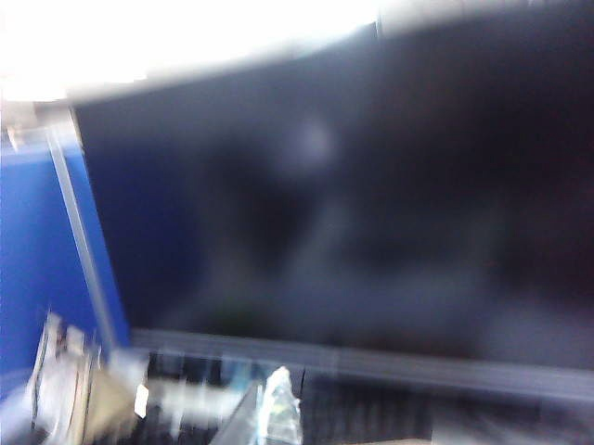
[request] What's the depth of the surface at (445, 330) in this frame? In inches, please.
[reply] It's roughly 16.5 in from the lens.
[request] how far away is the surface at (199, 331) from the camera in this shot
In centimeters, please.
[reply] I'd say 55.7 cm.
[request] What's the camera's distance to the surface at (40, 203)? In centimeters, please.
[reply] About 74.1 cm.
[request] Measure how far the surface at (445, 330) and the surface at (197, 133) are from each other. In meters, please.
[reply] 0.336 m or so.
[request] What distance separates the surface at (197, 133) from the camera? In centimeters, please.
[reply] Somewhere near 47.4 cm.
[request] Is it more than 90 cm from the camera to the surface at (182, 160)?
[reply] no
